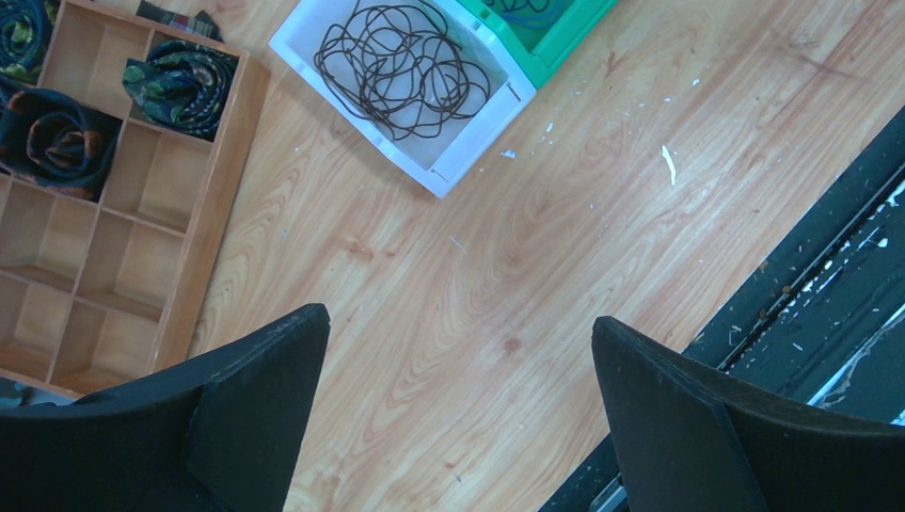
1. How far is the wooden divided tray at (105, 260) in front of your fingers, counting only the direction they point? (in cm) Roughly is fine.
19 cm
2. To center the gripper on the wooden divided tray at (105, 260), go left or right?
left
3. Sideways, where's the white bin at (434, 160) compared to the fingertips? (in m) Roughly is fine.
0.03 m left
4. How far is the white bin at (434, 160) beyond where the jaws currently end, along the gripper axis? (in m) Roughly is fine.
0.25 m
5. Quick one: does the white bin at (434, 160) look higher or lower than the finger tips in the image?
higher
